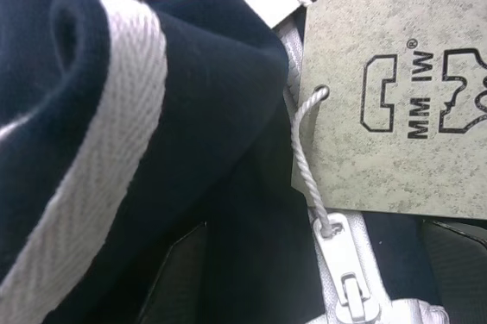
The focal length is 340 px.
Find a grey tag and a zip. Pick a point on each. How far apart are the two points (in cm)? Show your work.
Grey tag: at (433, 124), depth ≈ 9.1 cm
Zip: at (356, 310), depth ≈ 9.2 cm
Difference in the image plane ≈ 5.5 cm
Depth difference = 9.2 - 9.1 = 0.1 cm
Distance = √(difference in the image plane² + depth difference²) = √(5.5² + 0.1²) = 5.5 cm
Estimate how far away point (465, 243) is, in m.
0.078
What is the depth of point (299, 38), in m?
0.104
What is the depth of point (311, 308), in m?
0.098
